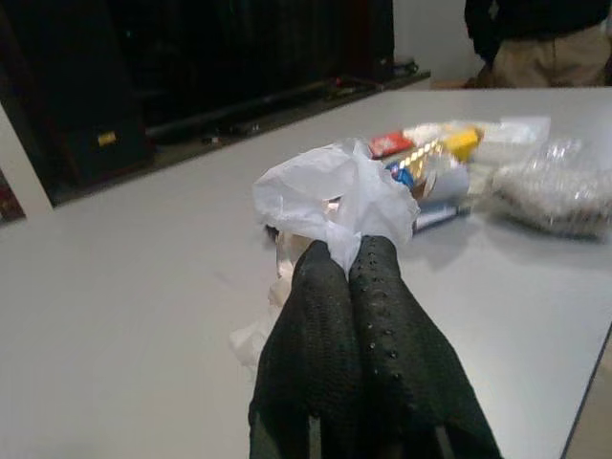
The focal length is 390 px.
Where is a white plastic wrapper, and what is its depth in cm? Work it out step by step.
Pixel: (292, 195)
Edge pixels: (287, 232), (391, 179)
Apparent span = √((391 - 287)² + (232 - 179)²) = 117 px
Actual span ≈ 3.1 cm
Distance from the camera = focal length · actual span / apparent span = 390 · 3.1 / 117 = 10.3 cm
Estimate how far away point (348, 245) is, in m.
0.09
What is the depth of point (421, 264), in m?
0.34
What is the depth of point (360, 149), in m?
0.10
